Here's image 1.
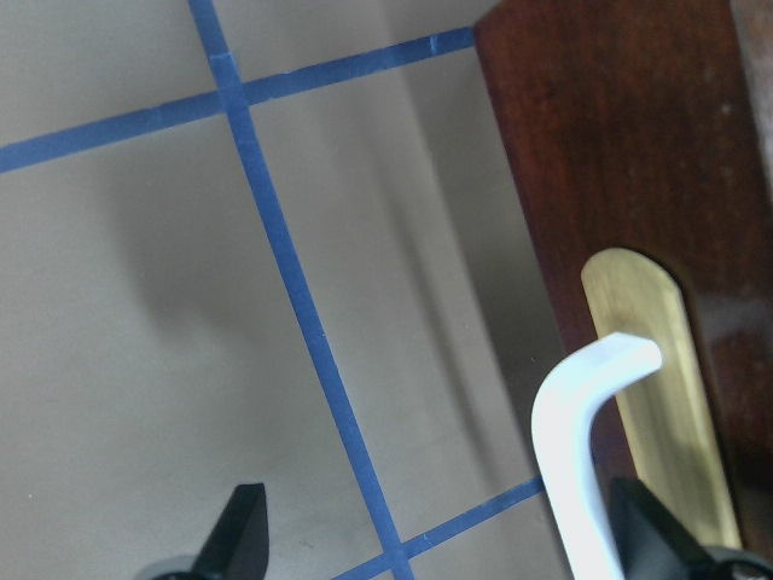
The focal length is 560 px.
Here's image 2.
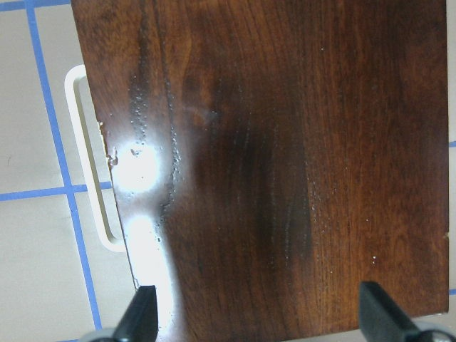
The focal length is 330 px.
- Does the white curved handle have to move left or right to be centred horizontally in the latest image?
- Right.
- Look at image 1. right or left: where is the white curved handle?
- Right.
